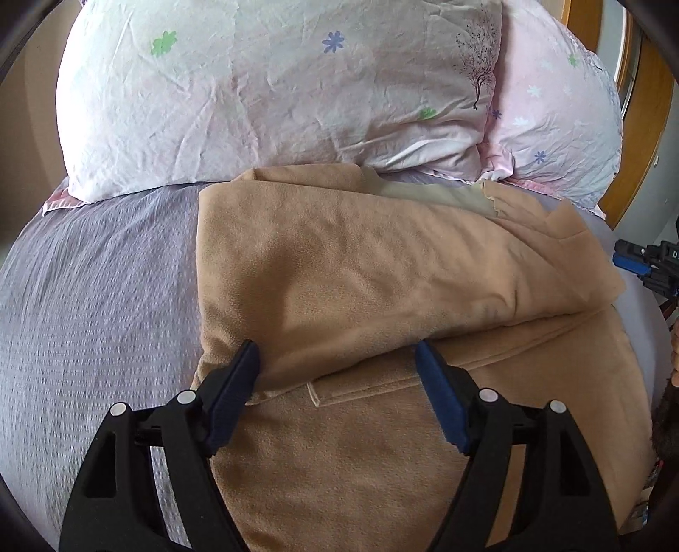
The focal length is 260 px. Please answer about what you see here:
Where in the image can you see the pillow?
(263, 94)

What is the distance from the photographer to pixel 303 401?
109mm

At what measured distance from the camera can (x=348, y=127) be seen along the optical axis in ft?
0.667

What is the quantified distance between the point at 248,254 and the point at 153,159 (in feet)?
0.471

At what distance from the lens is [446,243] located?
18.0 cm

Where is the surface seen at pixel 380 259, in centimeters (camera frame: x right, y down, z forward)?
(2.7, -1.1, 16.3)

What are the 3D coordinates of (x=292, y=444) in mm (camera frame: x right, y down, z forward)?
(-20, 72, 95)

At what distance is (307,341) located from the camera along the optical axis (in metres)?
0.123

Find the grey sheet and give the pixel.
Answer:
(93, 297)

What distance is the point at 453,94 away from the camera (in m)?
0.214

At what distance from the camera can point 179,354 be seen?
0.382 ft

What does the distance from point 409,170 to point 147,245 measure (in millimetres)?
275

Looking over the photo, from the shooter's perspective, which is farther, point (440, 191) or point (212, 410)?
point (440, 191)

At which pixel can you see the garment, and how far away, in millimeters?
(340, 276), 149 millimeters

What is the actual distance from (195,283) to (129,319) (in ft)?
0.167

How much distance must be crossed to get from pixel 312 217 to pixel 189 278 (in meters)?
0.091

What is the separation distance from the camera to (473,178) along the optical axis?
29.4 centimetres

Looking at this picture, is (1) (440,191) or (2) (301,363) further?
(1) (440,191)

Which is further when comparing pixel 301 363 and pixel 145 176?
pixel 145 176

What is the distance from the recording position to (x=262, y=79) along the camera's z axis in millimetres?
152
